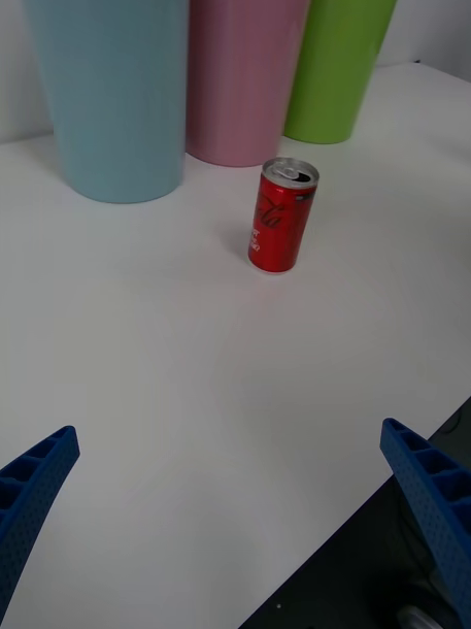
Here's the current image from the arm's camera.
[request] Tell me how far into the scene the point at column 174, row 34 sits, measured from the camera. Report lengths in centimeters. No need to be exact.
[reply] 39 centimeters
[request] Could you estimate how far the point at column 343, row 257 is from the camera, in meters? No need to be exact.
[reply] 0.45 meters
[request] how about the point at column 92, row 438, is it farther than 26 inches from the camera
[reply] no
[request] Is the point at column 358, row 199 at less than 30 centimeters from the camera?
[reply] no
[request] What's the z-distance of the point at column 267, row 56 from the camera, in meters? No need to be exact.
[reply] 0.47 meters
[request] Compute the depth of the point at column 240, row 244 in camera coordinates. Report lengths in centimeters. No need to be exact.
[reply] 45 centimeters
